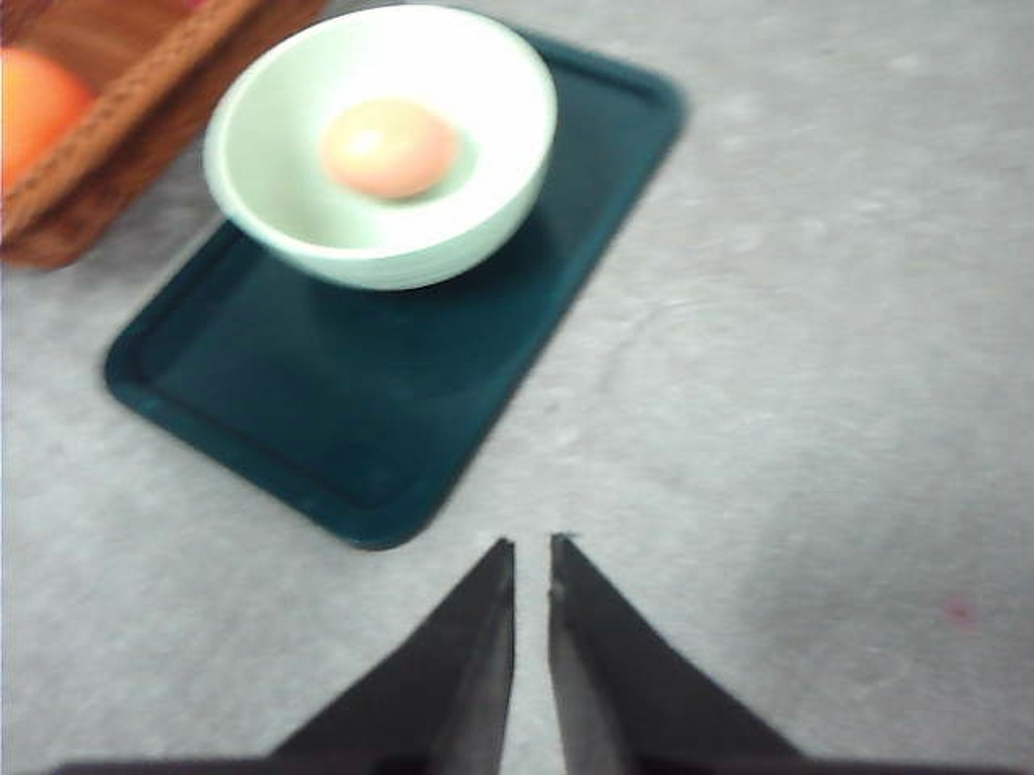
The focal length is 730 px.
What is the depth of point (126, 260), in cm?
34.6
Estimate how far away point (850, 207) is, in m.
0.328
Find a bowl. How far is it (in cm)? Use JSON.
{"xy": [449, 60], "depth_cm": 31.9}
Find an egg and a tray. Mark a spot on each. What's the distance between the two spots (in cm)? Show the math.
Egg: at (390, 149), depth ≈ 30.3 cm
Tray: at (346, 399), depth ≈ 30.1 cm
Offset in the image plane ≈ 10.5 cm
Depth offset = 30.3 - 30.1 = 0.2 cm
Total distance = √(offset in the image plane² + depth offset²) = √(10.5² + 0.2²) = 10.5 cm
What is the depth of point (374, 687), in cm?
7.9
